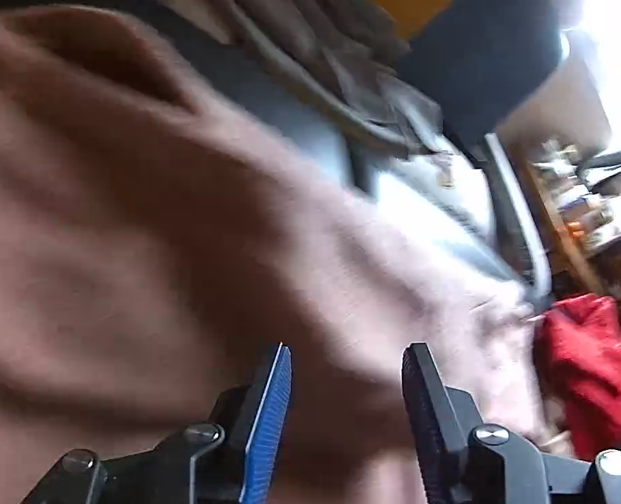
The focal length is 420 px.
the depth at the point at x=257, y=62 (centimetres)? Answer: about 54.4 centimetres
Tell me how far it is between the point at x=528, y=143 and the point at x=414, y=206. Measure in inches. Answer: about 47.7 inches
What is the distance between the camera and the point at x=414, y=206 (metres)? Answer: about 0.427 metres
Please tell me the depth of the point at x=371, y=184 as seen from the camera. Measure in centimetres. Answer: about 37.9 centimetres
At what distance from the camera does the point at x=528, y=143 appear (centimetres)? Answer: about 136.1 centimetres
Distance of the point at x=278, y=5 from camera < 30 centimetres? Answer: nope
